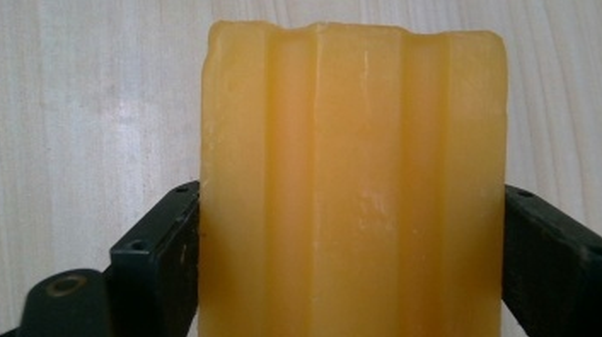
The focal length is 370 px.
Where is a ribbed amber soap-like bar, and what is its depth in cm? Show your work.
Location: (353, 111)
Edges: (202, 199), (502, 203)
Size in the image = √((502 - 202)² + (203 - 199)²) = 300 px
Physical size ≈ 6.6 cm
Depth = focal length · physical size / size in the image = 370 · 6.6 / 300 = 8.1 cm
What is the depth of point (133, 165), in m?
0.176
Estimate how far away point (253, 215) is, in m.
0.080
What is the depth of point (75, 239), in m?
0.170
